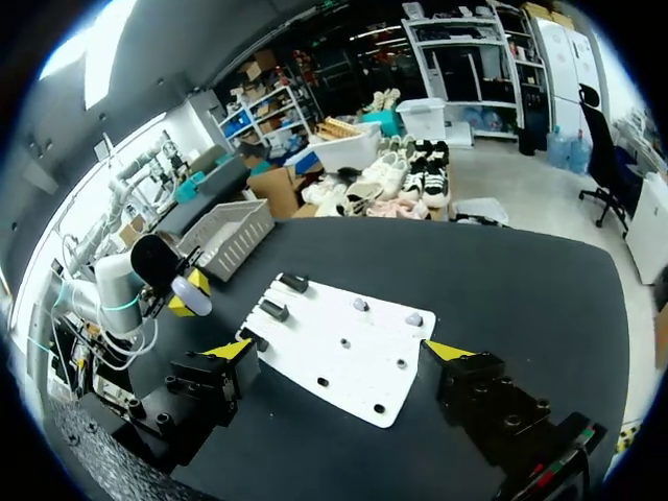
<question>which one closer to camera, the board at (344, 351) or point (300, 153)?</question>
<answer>the board at (344, 351)</answer>
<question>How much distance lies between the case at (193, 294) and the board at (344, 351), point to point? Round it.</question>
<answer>20 centimetres</answer>
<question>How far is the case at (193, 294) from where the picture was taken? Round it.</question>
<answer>19 centimetres</answer>
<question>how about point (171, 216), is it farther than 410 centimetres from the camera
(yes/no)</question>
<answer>no</answer>
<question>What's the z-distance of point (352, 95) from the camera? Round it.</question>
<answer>298 centimetres</answer>
